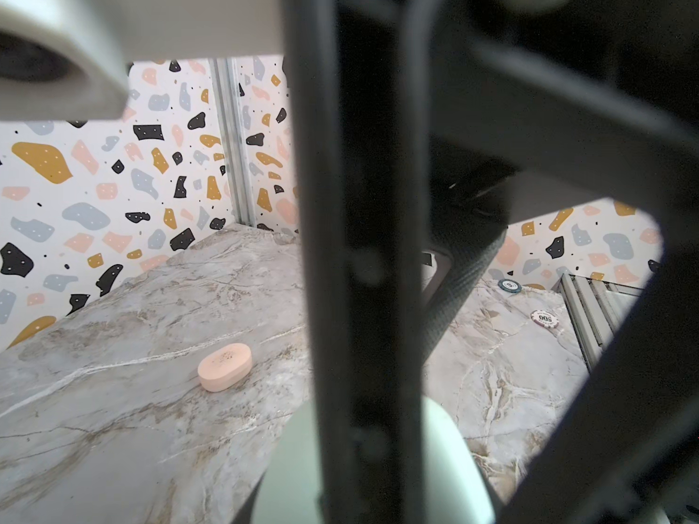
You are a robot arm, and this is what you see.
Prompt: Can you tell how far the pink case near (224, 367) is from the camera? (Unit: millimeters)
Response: It's about 362 mm away.

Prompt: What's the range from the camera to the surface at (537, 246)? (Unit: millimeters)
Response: About 604 mm from the camera.

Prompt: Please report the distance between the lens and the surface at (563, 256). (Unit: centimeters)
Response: Approximately 59.4 cm.

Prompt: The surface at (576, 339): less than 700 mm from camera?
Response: Yep

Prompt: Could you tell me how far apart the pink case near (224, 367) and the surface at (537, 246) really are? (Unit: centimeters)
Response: The distance is about 58.9 cm.

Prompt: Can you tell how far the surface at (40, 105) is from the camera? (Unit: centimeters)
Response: 7.2 cm from the camera.

